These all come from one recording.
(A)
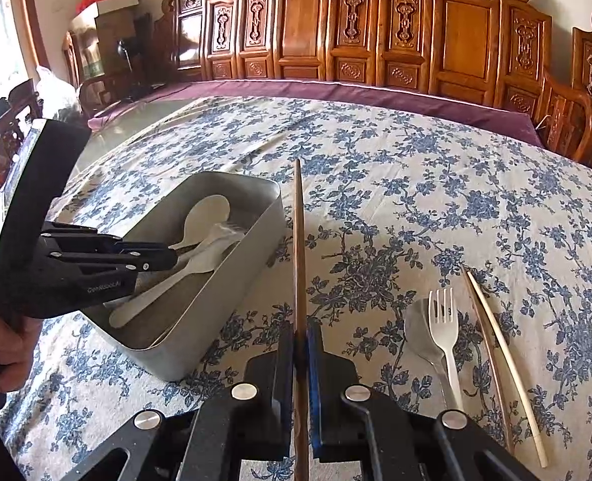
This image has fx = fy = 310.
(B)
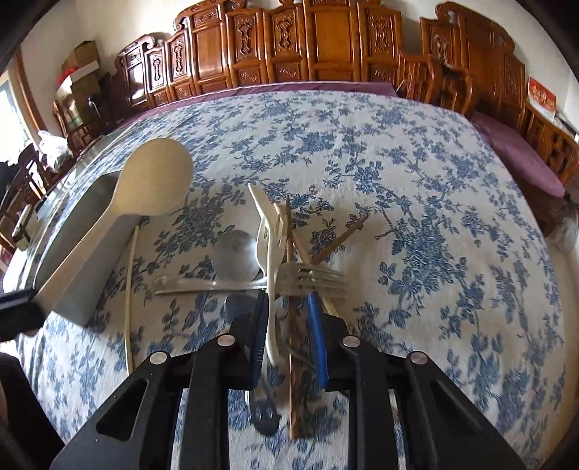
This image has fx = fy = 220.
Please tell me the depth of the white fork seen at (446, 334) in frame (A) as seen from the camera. 21.9 centimetres
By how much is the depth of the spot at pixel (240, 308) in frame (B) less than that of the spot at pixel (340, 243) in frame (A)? 15.1 centimetres
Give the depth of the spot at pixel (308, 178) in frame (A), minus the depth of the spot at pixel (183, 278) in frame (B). 22.4 centimetres
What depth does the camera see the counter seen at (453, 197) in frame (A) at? 35.5 centimetres
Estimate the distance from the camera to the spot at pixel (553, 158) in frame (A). 43.6 centimetres
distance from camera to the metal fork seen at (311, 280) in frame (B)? 16.3 centimetres
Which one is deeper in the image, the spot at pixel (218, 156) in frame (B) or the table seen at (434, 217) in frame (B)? the spot at pixel (218, 156) in frame (B)
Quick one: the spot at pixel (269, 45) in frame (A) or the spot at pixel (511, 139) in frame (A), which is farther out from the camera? the spot at pixel (269, 45) in frame (A)
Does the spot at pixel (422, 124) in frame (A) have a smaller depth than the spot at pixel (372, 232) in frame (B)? no
